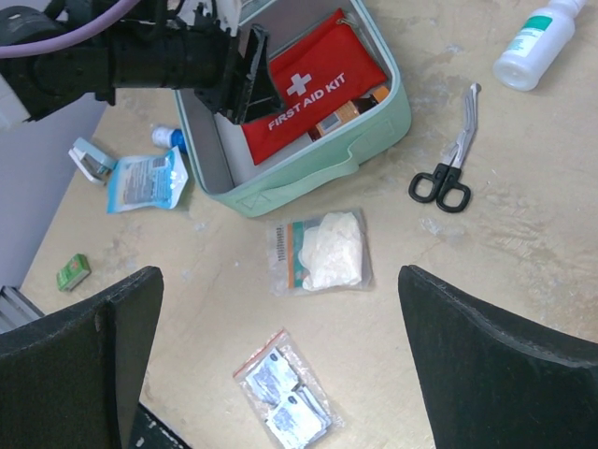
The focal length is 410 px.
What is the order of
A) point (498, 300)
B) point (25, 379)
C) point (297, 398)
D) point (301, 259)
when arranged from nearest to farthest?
point (25, 379) < point (498, 300) < point (297, 398) < point (301, 259)

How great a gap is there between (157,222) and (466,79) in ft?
1.485

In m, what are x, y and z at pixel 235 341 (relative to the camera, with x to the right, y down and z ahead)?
(-0.079, 0.145, 0.497)

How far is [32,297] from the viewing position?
26.93 inches

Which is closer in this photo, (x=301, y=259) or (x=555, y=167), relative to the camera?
(x=555, y=167)

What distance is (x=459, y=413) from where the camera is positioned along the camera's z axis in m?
0.100

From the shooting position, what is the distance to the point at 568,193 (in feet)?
1.279

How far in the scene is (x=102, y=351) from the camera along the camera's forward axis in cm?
9.8

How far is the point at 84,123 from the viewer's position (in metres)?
0.727

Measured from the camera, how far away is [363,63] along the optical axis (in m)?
0.487

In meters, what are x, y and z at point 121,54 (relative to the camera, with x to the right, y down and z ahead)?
(-0.148, -0.141, 0.333)

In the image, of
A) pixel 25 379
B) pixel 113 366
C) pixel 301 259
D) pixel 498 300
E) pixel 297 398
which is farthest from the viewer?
pixel 301 259

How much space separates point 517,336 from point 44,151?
2.600 feet

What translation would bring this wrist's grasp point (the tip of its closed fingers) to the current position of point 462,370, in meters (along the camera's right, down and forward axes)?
(0.047, 0.018, -0.051)

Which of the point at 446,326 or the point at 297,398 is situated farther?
the point at 297,398

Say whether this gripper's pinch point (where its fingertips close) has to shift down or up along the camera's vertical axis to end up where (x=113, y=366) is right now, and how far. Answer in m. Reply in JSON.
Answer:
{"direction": "down", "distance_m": 0.020}

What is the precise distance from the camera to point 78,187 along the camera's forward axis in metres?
0.704

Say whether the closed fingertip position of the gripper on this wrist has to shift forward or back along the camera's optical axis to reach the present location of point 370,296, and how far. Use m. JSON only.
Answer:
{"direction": "forward", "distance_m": 0.293}

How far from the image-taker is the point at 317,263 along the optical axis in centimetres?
46.9

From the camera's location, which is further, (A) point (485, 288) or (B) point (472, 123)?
(B) point (472, 123)

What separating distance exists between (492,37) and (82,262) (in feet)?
2.130

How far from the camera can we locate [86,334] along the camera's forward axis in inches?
3.56

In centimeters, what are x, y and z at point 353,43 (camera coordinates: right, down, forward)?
(6.6, -22.1, 50.0)

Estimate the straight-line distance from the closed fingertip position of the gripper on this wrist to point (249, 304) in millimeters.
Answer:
366

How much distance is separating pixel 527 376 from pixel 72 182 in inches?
31.19

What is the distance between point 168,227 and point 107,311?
0.510m

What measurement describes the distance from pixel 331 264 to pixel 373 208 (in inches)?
3.15
